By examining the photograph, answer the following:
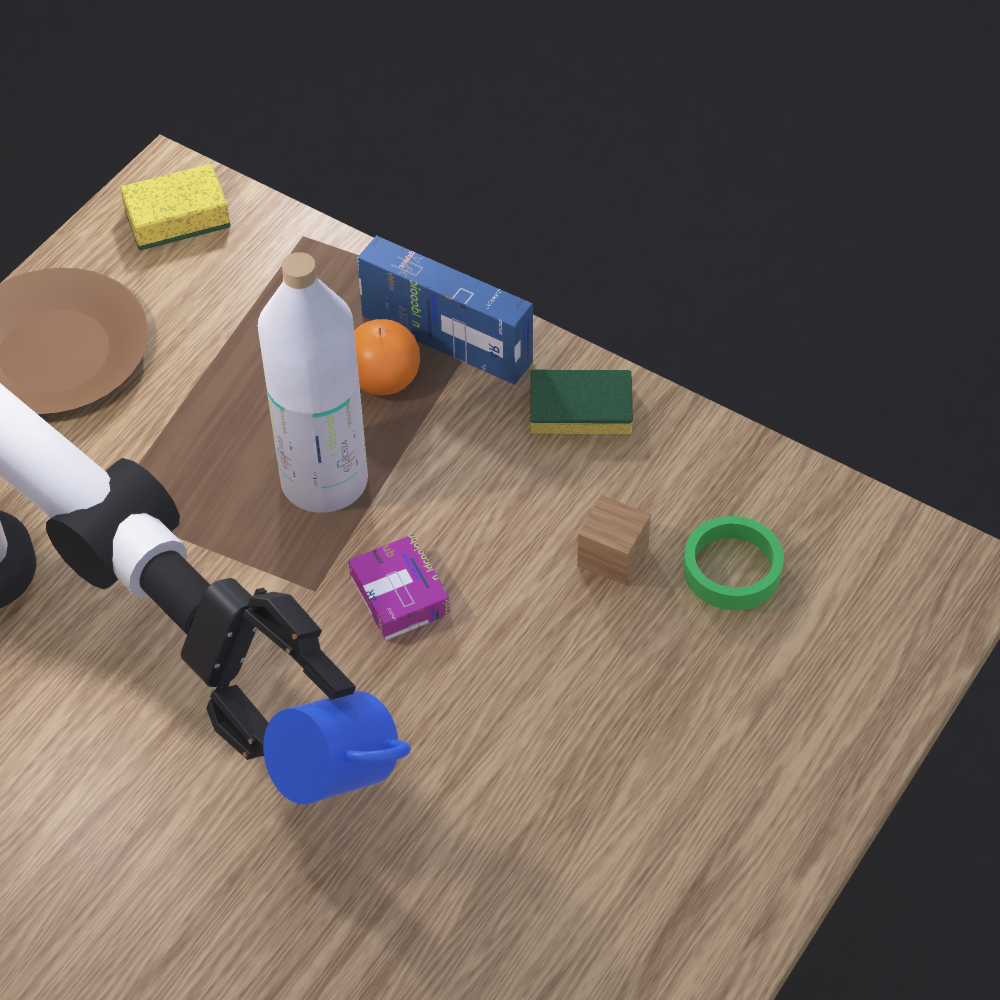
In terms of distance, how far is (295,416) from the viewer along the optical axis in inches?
81.62

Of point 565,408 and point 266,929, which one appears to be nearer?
point 266,929

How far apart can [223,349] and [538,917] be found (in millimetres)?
734

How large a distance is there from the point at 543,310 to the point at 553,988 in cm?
158.6

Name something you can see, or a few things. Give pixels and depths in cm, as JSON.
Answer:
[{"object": "sponge", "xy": [581, 402], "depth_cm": 224.1}, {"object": "bottle", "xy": [313, 390], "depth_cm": 204.0}]

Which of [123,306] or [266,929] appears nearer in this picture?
[266,929]

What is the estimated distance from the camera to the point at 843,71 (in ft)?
11.857

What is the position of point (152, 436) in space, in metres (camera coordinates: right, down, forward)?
(-0.355, -0.065, 2.251)

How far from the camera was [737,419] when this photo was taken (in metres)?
2.256

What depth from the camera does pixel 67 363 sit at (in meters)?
2.306

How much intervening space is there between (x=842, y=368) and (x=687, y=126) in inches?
21.67

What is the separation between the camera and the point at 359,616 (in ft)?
6.937

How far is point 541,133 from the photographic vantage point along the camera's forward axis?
353.3 cm

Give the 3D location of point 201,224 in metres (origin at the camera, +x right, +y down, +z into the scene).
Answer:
(-0.326, -0.301, 2.409)

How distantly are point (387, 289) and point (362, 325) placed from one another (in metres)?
0.056

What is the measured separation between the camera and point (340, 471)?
214.6 cm

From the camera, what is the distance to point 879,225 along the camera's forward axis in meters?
3.402

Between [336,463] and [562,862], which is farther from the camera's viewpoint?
[336,463]
